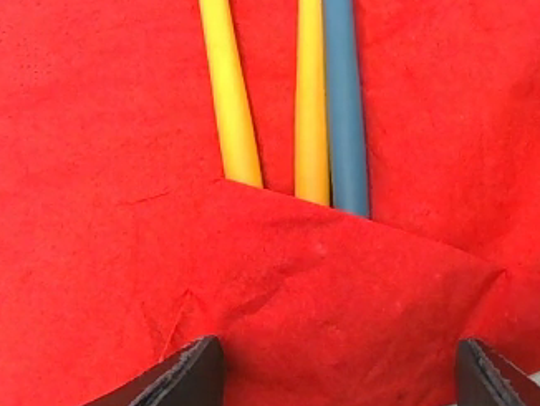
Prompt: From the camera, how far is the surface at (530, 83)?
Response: 160 mm

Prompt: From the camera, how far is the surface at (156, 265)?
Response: 163 mm

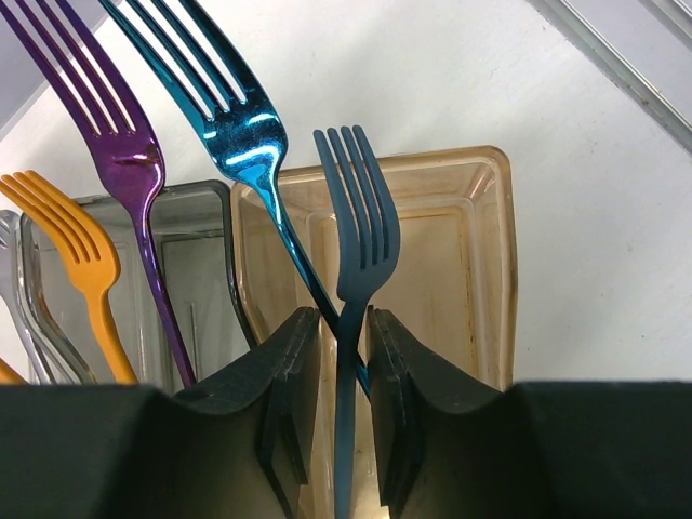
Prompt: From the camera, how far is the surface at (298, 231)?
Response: 183 mm

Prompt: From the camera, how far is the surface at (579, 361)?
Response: 167 mm

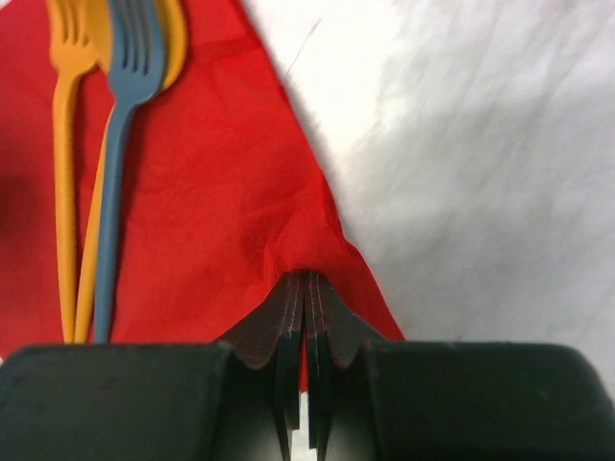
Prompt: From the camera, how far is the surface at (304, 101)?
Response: 137 mm

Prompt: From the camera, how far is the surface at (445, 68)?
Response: 124 mm

